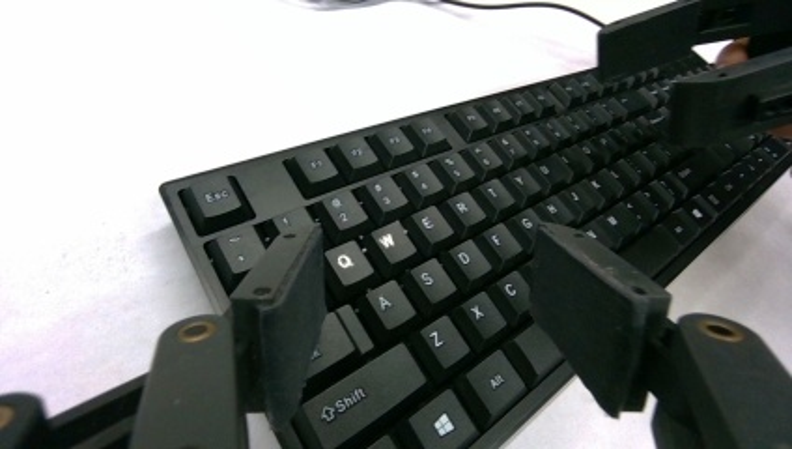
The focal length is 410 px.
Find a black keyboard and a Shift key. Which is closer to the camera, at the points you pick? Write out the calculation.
Black keyboard: pixel (430, 189), depth ≈ 16.5 cm
Shift key: pixel (355, 406), depth ≈ 11.5 cm
Depths: 11.5 < 16.5
Closer to the camera: Shift key
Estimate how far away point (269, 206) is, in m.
0.143
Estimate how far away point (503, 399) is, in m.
0.129
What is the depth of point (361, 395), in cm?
11.7
